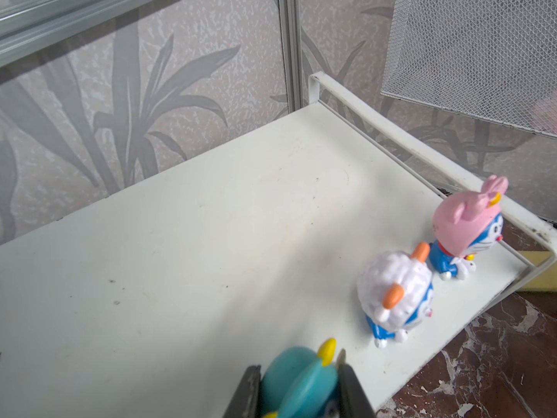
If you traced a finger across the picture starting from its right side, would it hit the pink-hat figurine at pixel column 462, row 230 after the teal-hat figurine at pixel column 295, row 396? no
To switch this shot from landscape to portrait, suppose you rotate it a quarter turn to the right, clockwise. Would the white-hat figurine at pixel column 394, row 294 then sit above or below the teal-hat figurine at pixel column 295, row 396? below
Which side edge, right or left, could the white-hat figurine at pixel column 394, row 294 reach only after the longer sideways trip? left
